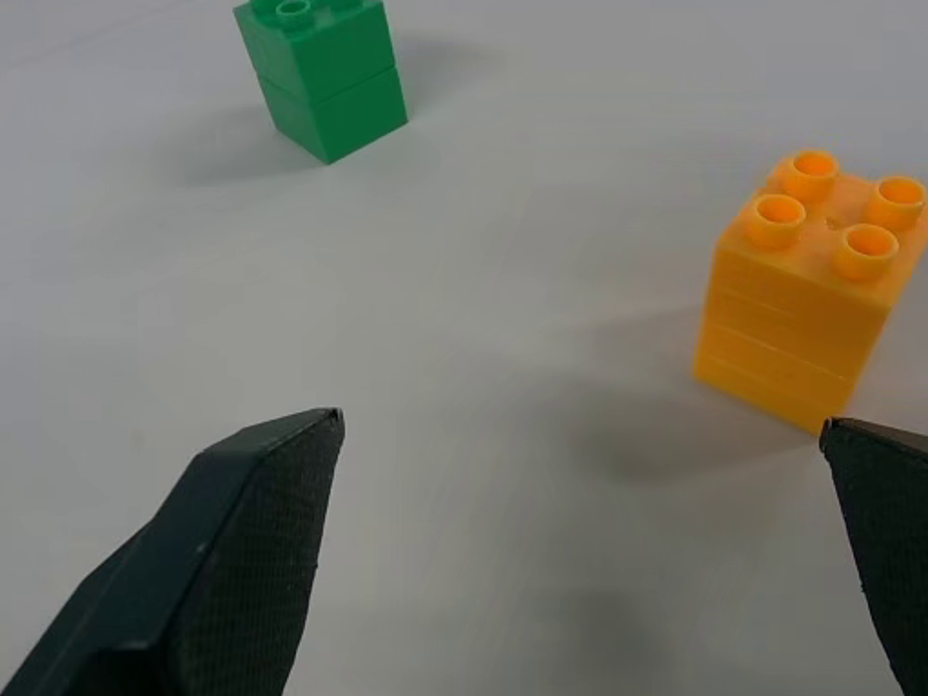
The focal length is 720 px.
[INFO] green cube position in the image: <322, 66>
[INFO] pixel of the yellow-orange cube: <818, 286>
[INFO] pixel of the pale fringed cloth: No pale fringed cloth visible
